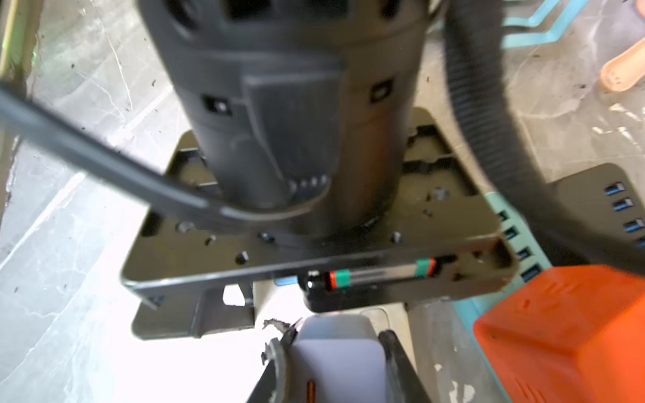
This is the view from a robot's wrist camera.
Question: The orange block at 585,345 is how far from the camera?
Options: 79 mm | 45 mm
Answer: 79 mm

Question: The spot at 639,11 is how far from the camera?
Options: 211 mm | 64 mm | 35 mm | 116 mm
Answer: 211 mm

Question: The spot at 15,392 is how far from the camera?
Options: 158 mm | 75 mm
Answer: 158 mm

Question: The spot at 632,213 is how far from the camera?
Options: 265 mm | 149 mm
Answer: 149 mm

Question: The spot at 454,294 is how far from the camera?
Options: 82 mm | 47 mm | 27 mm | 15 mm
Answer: 82 mm

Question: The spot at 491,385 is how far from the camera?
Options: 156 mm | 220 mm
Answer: 156 mm

